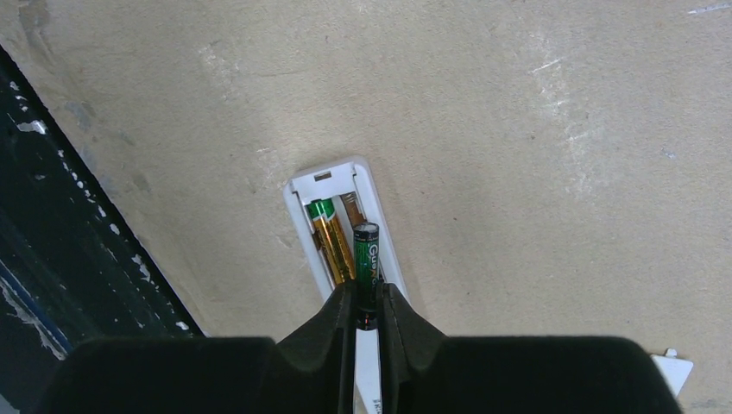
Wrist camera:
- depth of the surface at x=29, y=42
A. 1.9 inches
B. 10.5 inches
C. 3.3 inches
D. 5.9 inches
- D
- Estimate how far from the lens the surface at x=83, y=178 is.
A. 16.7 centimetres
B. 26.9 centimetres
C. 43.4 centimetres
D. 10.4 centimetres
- A
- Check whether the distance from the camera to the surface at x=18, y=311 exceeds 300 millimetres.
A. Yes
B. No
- B
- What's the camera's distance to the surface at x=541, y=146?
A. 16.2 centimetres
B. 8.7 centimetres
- A
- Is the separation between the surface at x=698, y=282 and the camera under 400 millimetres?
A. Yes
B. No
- A
